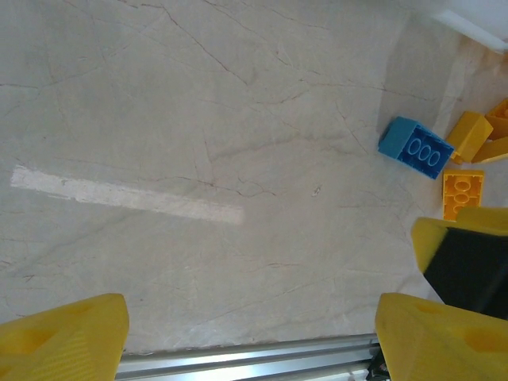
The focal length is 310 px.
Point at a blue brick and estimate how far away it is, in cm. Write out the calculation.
Pixel: (408, 142)
Edges: (407, 164), (425, 128)
Size in pixels = √((425 − 407)² + (164 − 128)²) = 40 px
Real size ≈ 3.1 cm
Distance from the camera = focal length × real size / size in pixels = 310 × 3.1 / 40 = 24.0 cm
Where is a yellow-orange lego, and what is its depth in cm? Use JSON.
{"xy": [463, 184], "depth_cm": 29.9}
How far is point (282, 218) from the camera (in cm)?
24.5
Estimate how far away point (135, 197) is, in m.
0.187
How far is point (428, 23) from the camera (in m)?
0.224
